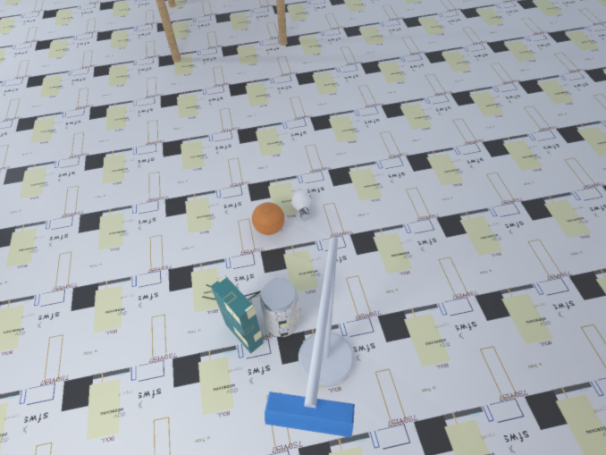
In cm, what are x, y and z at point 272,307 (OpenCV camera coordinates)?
(-6.0, 15.4, 86.4)

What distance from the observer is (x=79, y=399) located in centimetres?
89.7

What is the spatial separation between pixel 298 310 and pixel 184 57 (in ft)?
3.600

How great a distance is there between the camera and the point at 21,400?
0.897 m

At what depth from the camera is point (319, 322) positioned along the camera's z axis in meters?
0.543

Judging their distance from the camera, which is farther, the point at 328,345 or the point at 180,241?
the point at 180,241

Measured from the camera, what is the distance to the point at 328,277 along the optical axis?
0.607 metres

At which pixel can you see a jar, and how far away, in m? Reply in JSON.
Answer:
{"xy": [280, 307], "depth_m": 0.864}

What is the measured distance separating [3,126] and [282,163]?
0.906m

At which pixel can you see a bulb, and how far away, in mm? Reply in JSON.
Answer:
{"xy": [302, 205], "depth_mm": 1129}

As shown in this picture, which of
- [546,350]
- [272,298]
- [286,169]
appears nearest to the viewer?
[272,298]

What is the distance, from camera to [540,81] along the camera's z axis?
1.450m

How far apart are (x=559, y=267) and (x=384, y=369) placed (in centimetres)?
48.4

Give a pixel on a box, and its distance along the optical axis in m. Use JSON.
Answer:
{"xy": [238, 314], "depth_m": 0.806}

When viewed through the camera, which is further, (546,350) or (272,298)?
(546,350)

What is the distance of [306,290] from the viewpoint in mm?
1030

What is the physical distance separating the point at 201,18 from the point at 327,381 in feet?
4.809

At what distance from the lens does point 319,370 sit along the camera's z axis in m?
0.489

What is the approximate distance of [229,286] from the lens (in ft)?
2.754

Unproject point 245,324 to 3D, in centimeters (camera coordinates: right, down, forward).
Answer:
(-10.8, 18.0, 83.5)
